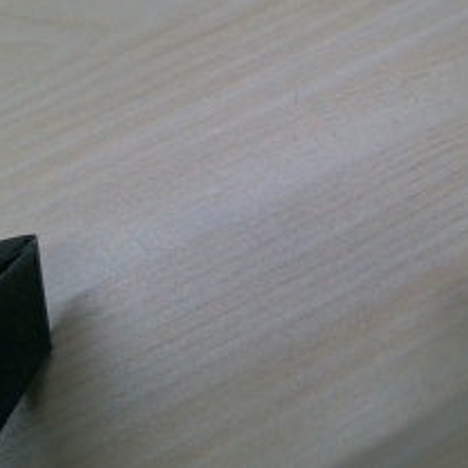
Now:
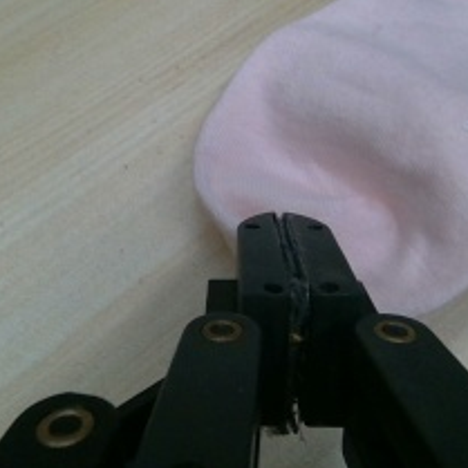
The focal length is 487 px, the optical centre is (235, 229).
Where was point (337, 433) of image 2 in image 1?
out of view
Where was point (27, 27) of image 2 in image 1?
out of view
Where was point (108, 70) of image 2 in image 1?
out of view
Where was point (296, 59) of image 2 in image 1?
out of view
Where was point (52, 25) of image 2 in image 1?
out of view
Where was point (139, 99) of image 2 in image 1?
out of view
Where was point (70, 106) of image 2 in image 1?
out of view
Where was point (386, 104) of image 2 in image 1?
out of view
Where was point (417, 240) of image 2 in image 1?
out of view
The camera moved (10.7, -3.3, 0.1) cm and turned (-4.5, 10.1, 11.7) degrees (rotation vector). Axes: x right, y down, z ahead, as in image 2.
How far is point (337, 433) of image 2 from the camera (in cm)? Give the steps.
In image 1: out of view, so can't triangulate
Estimated depth: about 10.6 cm
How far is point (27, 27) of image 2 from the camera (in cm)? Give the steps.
In image 1: out of view, so can't triangulate
Estimated depth: about 14.6 cm
